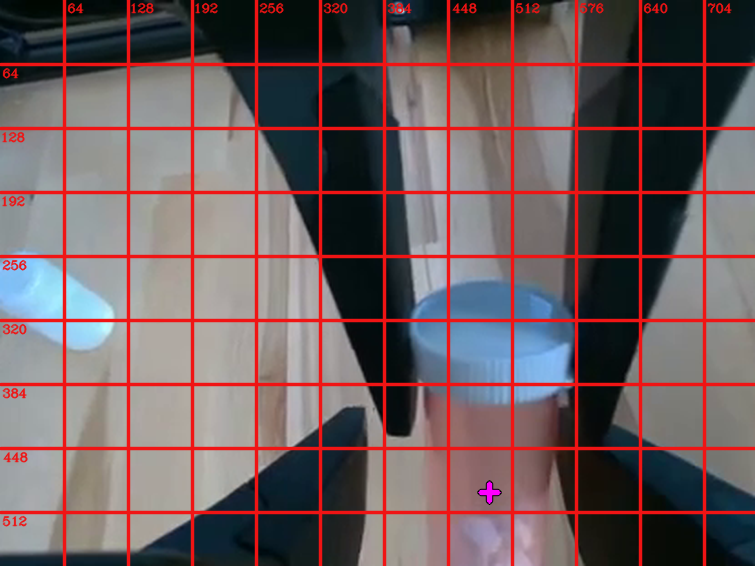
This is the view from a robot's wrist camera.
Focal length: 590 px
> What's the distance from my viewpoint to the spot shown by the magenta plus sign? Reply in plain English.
Roughly 93 mm from the viewpoint.
